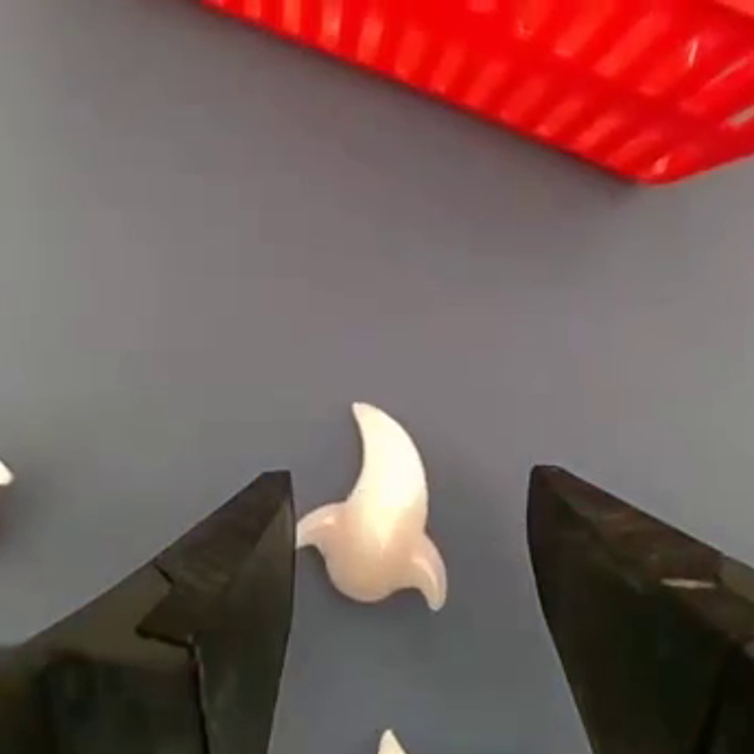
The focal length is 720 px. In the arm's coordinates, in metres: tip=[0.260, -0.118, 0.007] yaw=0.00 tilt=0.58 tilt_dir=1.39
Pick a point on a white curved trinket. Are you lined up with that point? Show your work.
White curved trinket: pixel (377, 521)
Where the gripper would land: (398, 518)
Gap right in the image ~ -0.003 m
Gap up in the image ~ 0.000 m
Image right, in the arm's axes = (cos(yaw), sin(yaw)) = (cos(0.00), sin(0.00)) = (1.000, 0.000)
Image up, in the arm's axes = (-sin(yaw), cos(yaw)) = (0.000, 1.000)
Move = gap right * image right + gap up * image up = -0.003 * (1.000, 0.000) + 0.000 * (0.000, 1.000) = (-0.003, 0.000) m
New position = tip + move = (0.260, -0.118) + (-0.003, 0.000) = (0.257, -0.118) m
Distance to move = sqrt((-0.003)**2 + 0.000**2) = 0.003 m
Lined up (within 0.02 m)? 0.003 < 0.02, so yes
